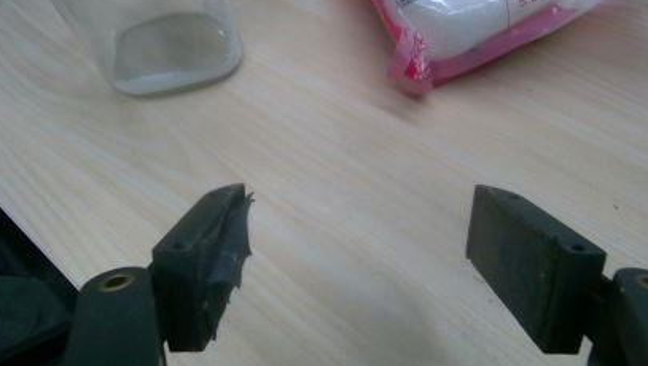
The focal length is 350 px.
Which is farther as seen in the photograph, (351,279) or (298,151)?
(298,151)

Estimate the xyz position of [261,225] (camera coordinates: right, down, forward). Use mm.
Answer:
(-27, 18, 149)

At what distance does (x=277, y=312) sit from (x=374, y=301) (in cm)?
3.7

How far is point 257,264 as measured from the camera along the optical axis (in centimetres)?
14.0

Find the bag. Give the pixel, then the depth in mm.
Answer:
[473, 29], 161 mm

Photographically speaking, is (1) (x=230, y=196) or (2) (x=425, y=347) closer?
(1) (x=230, y=196)

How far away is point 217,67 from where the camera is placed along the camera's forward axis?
0.198 metres

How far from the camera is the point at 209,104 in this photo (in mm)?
184

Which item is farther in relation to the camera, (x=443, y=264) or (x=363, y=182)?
(x=363, y=182)

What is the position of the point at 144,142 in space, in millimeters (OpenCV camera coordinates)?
(-90, -20, 172)

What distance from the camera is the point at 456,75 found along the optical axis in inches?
7.47

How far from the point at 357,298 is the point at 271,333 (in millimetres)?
34

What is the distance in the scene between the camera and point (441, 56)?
0.554ft

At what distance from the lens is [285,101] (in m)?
0.184

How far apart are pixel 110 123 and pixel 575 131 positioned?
237 mm

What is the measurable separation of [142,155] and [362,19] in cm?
15.2

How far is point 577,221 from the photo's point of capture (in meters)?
0.147

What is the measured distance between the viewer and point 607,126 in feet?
0.566
